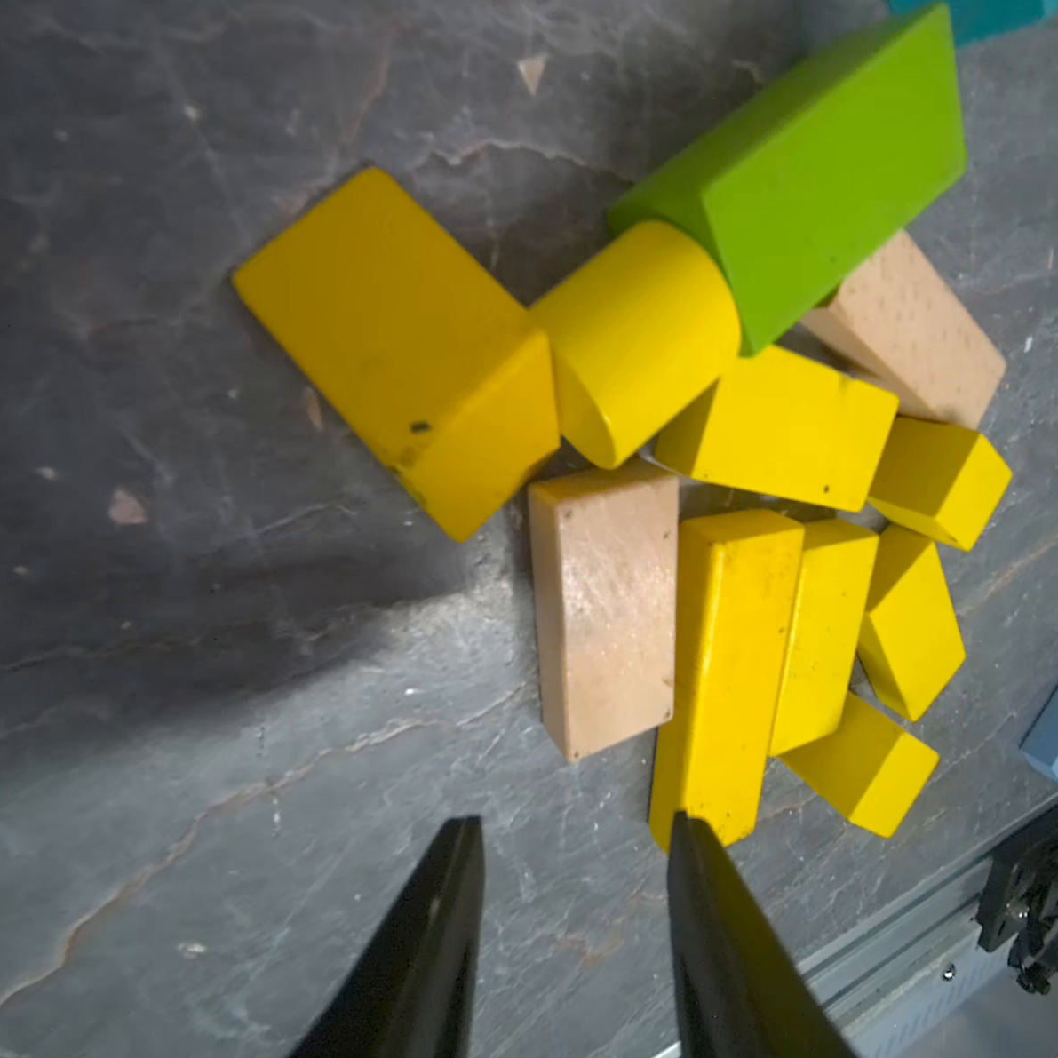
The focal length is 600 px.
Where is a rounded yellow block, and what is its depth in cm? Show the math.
Location: (642, 320)
Endpoints: (557, 401), (719, 269)
Size in the image = √((719 - 557)² + (401 - 269)²) = 209 px
True size ≈ 3.3 cm
Depth = focal length × true size / size in the image = 600 × 3.3 / 209 = 9.5 cm
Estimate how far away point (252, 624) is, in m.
0.104
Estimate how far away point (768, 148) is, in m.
0.094
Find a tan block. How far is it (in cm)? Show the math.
Location: (896, 323)
Endpoints: (877, 384), (963, 306)
Size in the image = √((963 - 877)² + (384 - 306)²) = 116 px
True size ≈ 2.8 cm
Depth = focal length × true size / size in the image = 600 × 2.8 / 116 = 14.5 cm
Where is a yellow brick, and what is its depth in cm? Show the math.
Location: (393, 320)
Endpoints: (340, 414), (496, 282)
Size in the image = √((496 - 340)² + (414 - 282)²) = 204 px
True size ≈ 2.9 cm
Depth = focal length × true size / size in the image = 600 × 2.9 / 204 = 8.5 cm
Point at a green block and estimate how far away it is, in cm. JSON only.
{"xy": [838, 153], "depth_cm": 9.9}
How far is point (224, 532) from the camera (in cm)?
9.7
